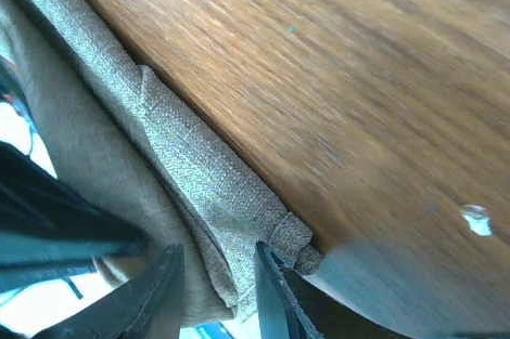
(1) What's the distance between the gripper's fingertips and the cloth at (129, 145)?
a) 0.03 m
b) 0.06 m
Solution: b) 0.06 m
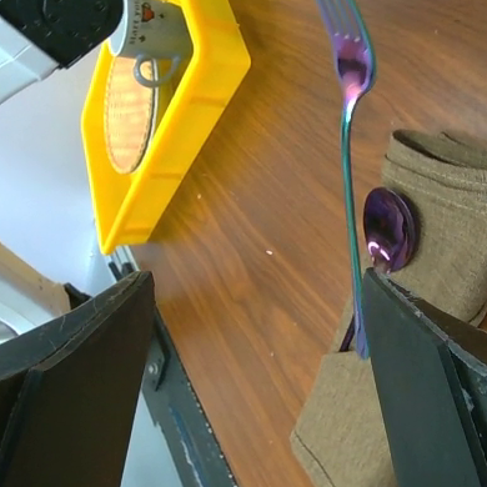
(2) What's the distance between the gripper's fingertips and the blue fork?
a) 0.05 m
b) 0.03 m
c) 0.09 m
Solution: c) 0.09 m
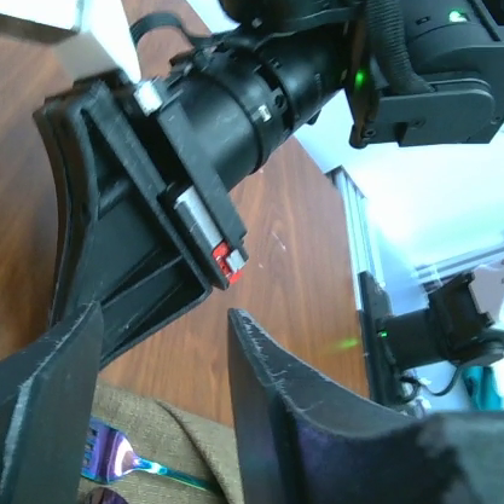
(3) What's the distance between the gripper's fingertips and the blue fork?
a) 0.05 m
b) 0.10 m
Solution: b) 0.10 m
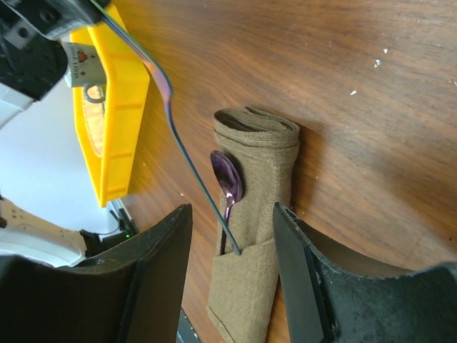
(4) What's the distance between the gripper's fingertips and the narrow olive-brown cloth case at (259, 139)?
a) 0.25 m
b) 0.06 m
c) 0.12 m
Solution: b) 0.06 m
